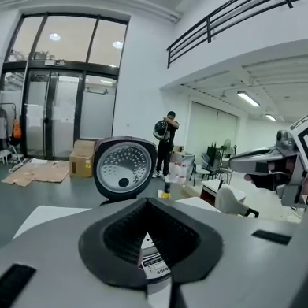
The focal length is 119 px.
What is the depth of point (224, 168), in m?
3.617
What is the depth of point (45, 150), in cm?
263.4
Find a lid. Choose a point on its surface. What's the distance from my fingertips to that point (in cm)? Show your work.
Where the fingertips would meet: at (154, 194), depth ~ 11.0 cm
Lid: at (124, 168), depth ~ 47.7 cm
Forward = object depth - fingertip depth = 47.7 - 11.0 = 36.7 cm
Right of the fingertips ~ -9.6 cm
Down from the fingertips ~ 6.3 cm
Straight-line distance = sqrt(forward**2 + right**2 + down**2) = sqrt(36.7**2 + (-9.6)**2 + 6.3**2) = 38.5 cm
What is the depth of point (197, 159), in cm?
363.8
